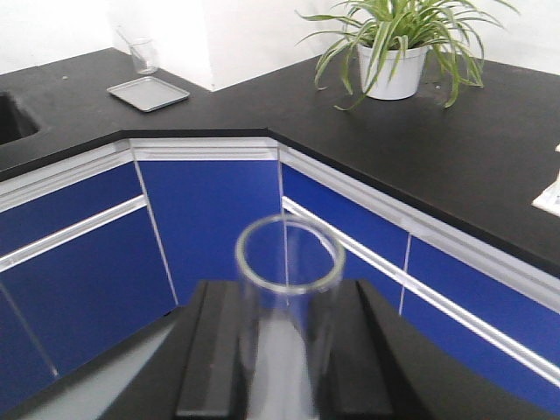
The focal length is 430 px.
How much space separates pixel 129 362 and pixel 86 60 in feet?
3.365

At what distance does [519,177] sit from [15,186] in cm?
101.6

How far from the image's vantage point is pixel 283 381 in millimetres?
91

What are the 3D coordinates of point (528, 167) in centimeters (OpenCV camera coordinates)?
(45.2, -5.1, 79.6)

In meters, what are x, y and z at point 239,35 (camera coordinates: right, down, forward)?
(-0.113, -0.437, 1.184)

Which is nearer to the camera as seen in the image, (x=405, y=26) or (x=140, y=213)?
(x=405, y=26)

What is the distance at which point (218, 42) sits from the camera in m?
1.150

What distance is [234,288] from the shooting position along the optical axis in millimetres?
113

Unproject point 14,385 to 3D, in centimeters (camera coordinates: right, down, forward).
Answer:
(-70.4, 50.4, 115.0)

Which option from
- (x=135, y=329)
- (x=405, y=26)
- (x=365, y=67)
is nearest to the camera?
(x=405, y=26)

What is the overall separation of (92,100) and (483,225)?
1039 mm

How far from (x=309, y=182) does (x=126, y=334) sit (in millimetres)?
780

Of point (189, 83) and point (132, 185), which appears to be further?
point (189, 83)

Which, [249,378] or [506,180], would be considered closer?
[249,378]

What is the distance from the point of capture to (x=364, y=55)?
1.053m

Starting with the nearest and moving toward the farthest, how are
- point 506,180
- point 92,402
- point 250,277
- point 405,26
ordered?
point 250,277, point 506,180, point 405,26, point 92,402

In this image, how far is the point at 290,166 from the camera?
3.449 feet

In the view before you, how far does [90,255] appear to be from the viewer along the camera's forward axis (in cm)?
114.7

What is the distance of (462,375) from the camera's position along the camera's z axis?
7.6 cm

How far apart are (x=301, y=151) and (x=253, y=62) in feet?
1.453

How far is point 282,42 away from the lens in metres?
1.293

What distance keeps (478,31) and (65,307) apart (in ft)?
4.566

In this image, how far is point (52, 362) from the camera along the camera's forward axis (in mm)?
1201
